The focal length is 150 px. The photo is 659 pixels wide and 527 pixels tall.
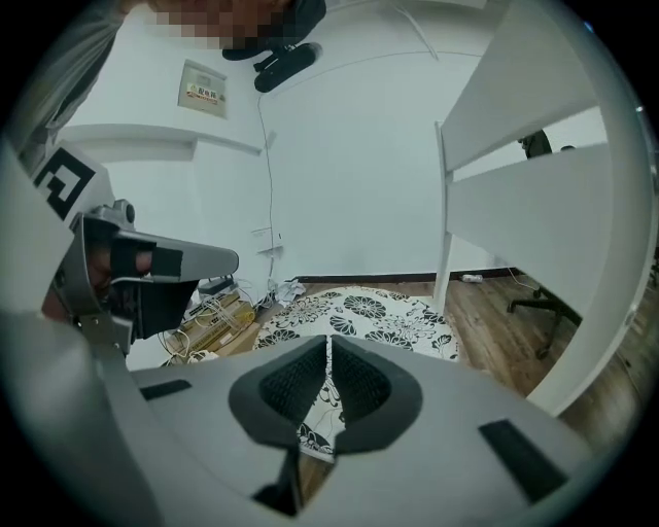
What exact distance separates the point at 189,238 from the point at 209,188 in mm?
358

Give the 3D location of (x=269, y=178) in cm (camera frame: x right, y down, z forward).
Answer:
(-57.2, -80.2, 134.0)

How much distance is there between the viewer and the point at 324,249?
1.427 m

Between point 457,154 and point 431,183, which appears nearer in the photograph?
point 457,154

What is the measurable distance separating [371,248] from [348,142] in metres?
0.883

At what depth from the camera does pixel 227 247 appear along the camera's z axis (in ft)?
3.296

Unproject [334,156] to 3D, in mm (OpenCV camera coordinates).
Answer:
(44, -849, 1117)

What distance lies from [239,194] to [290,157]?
0.566m

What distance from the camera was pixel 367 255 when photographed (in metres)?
1.309

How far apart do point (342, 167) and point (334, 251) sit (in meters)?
0.721

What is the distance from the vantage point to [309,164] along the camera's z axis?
1.201m

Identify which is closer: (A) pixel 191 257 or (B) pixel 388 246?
(A) pixel 191 257

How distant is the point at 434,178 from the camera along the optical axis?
0.929 meters

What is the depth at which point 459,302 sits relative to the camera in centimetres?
85.8

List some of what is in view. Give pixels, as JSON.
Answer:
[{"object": "cushion", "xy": [360, 312]}]

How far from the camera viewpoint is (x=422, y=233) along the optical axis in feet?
3.577

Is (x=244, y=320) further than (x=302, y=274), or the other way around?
(x=302, y=274)

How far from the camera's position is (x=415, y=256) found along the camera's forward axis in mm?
1169
